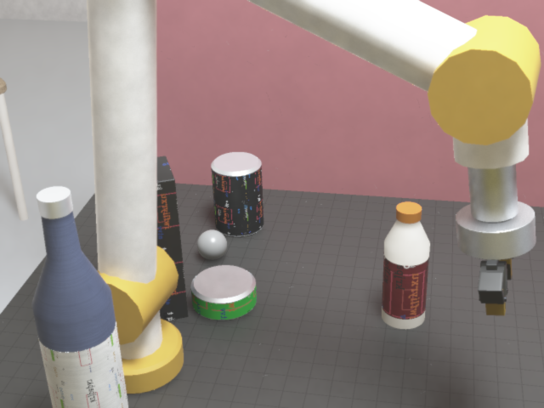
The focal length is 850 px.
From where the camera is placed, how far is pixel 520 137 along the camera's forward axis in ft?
2.369

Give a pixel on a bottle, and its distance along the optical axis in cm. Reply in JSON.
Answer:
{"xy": [405, 269], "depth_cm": 102.5}

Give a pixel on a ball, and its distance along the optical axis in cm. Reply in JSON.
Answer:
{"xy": [212, 245], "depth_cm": 119.5}

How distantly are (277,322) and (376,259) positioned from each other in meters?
0.199

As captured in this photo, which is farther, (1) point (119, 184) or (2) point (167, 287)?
(2) point (167, 287)

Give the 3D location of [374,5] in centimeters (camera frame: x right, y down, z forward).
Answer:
(8.4, -16.4, 70.2)

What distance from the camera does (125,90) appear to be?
0.809 meters

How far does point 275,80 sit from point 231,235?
0.316 metres

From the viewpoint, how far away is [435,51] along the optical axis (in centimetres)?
69.8

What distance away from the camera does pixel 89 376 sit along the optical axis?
829 mm

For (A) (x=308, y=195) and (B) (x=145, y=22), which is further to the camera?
(A) (x=308, y=195)

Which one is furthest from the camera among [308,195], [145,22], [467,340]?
[308,195]

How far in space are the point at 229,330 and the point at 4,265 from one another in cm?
161.0

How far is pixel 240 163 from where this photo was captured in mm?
1242

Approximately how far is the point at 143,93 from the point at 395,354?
447 mm

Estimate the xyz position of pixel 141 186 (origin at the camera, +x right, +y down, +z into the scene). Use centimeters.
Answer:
(-13.3, -1.8, 87.1)

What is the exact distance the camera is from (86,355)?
816 millimetres

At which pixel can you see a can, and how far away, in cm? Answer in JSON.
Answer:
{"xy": [237, 194], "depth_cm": 123.2}

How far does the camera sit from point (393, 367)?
100.5 centimetres

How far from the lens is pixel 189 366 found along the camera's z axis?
1018 mm
